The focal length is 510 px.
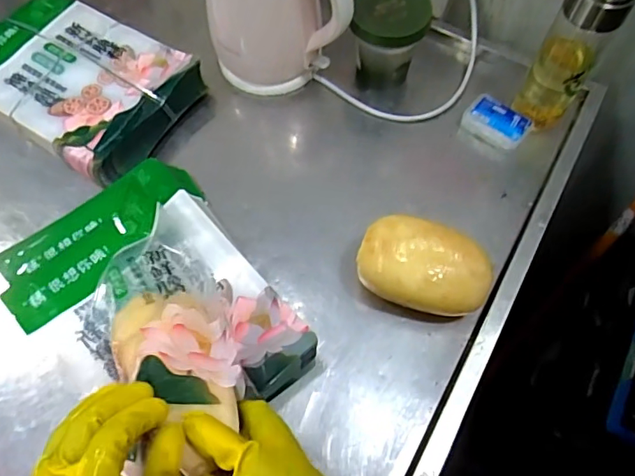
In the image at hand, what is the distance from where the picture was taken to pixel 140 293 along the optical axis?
47.8 cm

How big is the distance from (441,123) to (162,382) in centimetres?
50.4

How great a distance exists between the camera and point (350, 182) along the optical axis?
0.667 metres

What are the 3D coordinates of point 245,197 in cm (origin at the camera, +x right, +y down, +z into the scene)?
(-9.1, -5.2, 64.3)

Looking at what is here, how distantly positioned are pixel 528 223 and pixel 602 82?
25.9cm

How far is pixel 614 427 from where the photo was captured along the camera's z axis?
25.00 inches

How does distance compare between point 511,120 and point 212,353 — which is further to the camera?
point 511,120

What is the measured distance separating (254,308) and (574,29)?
0.462m

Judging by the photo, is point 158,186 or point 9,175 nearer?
point 158,186

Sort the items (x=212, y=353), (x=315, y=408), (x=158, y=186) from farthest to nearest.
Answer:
(x=158, y=186) → (x=315, y=408) → (x=212, y=353)

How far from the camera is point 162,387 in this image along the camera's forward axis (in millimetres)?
364

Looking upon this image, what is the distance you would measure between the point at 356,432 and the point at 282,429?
148mm

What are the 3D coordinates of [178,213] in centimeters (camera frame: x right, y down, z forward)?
(-15.6, -2.7, 57.3)

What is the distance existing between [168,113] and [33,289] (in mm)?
268

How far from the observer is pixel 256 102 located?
720 mm

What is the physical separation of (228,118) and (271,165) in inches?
3.82

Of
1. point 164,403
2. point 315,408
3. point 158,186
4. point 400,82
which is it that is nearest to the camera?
point 164,403

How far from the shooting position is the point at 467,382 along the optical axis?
0.504 m

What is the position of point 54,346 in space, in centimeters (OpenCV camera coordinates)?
(-26.4, 10.9, 51.5)

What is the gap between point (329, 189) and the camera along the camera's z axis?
660 millimetres

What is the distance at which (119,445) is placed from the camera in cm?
30.3

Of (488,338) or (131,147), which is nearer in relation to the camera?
(488,338)

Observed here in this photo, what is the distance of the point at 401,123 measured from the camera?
70.2 cm
